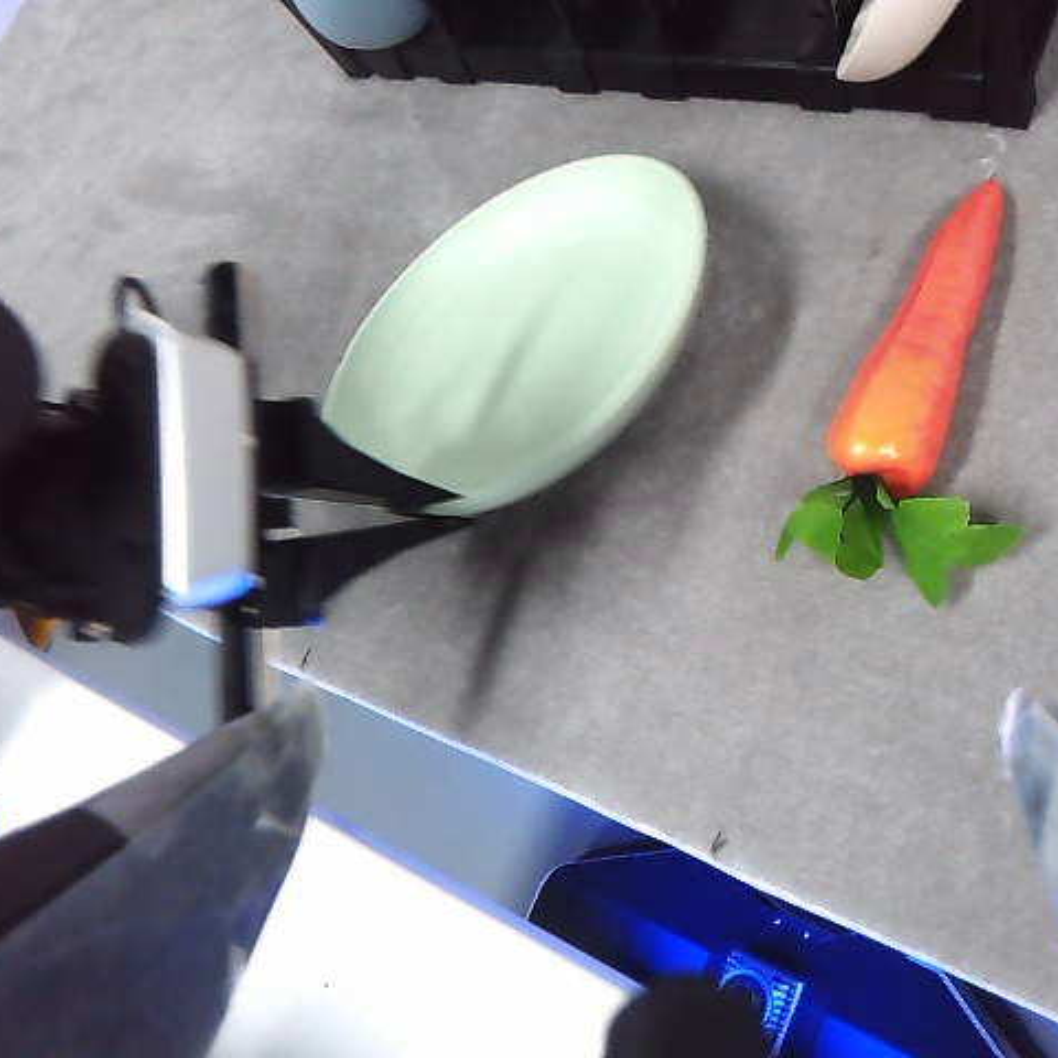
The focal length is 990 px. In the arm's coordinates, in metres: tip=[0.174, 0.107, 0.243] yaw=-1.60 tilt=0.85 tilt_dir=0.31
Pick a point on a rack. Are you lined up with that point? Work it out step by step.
Rack: at (662, 49)
Where the gripper would land if it went straight down: (906, 871)
Gap right in the picture ≈ -0.078 m
Gap up in the picture ≈ 0.365 m
Picture right, in the arm's axes = (cos(yaw), sin(yaw)) = (cos(-1.60), sin(-1.60)) = (-0.029, -1.000)
Picture up, in the arm's axes = (-sin(yaw), cos(yaw)) = (1.000, -0.029)
Move = gap right * picture right + gap up * picture up = -0.078 * (-0.029, -1.000) + 0.365 * (1.000, -0.029) = (0.367, 0.067) m
Goal = tip + move = (0.174, 0.107) + (0.367, 0.067) = (0.541, 0.174) m
Length of the move = sqrt(0.367^2 + 0.067^2) = 0.373 m
Lined up (within 0.02 m)? 0.373 >= 0.02, so no
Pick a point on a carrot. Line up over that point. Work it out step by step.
Carrot: at (887, 435)
Where the gripper would land if it went straight down: (906, 871)
Gap right in the picture ≈ 0.012 m
Gap up in the picture ≈ 0.144 m
Picture right, in the arm's axes = (cos(yaw), sin(yaw)) = (cos(-1.60), sin(-1.60)) = (-0.029, -1.000)
Picture up, in the arm's axes = (-sin(yaw), cos(yaw)) = (1.000, -0.029)
Move = gap right * picture right + gap up * picture up = 0.012 * (-0.029, -1.000) + 0.144 * (1.000, -0.029) = (0.144, -0.016) m
Goal = tip + move = (0.174, 0.107) + (0.144, -0.016) = (0.318, 0.091) m
Length of the move = sqrt(0.144^2 + (-0.016)^2) = 0.145 m
Already lined up (within 0.02 m)? 0.145 >= 0.02, so no
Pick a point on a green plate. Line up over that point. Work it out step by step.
Green plate: at (530, 331)
Where the gripper would land if it went straight down: (906, 871)
Gap right in the picture ≈ -0.158 m
Gap up in the picture ≈ 0.249 m
Picture right, in the arm's axes = (cos(yaw), sin(yaw)) = (cos(-1.60), sin(-1.60)) = (-0.029, -1.000)
Picture up, in the arm's axes = (-sin(yaw), cos(yaw)) = (1.000, -0.029)
Move = gap right * picture right + gap up * picture up = -0.158 * (-0.029, -1.000) + 0.249 * (1.000, -0.029) = (0.254, 0.151) m
Goal = tip + move = (0.174, 0.107) + (0.254, 0.151) = (0.428, 0.258) m
Length of the move = sqrt(0.254^2 + 0.151^2) = 0.295 m
Already lined up (within 0.02 m)? 0.295 >= 0.02, so no
